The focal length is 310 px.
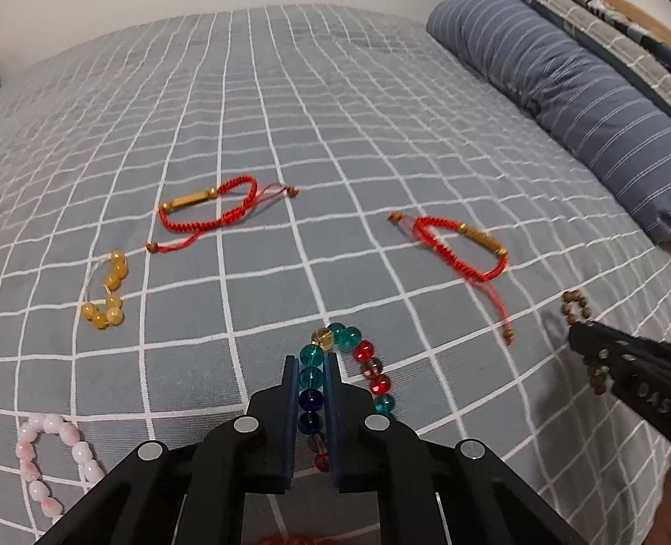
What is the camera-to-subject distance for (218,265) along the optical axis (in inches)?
6.72

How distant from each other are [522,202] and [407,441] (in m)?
0.286

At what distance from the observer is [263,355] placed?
0.467ft

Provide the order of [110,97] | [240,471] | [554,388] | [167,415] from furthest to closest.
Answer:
[110,97] > [554,388] > [167,415] > [240,471]

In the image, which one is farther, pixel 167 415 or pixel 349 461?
pixel 167 415

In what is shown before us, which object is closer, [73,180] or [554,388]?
[554,388]

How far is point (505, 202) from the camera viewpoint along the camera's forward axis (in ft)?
0.849

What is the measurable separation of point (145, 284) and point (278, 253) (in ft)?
0.272

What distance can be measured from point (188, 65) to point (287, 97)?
0.895 ft

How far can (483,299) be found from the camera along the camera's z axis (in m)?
0.183

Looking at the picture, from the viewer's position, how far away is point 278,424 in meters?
0.077

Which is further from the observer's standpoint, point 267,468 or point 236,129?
point 236,129

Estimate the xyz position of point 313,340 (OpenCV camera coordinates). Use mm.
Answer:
(-10, 33, 148)

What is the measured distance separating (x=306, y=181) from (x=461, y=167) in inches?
6.60

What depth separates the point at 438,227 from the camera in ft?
0.713

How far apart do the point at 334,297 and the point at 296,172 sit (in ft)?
0.406

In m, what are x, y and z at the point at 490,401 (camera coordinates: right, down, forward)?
(0.086, 0.069, 0.143)

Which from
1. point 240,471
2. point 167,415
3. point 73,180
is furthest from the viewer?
point 73,180

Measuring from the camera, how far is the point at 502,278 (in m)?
0.198

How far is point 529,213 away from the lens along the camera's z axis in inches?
10.09

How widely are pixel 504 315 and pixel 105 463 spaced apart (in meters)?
0.241

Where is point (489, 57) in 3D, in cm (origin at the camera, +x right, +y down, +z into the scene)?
(38.7, -52.7, 54.6)

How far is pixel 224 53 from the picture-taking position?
1.579 feet
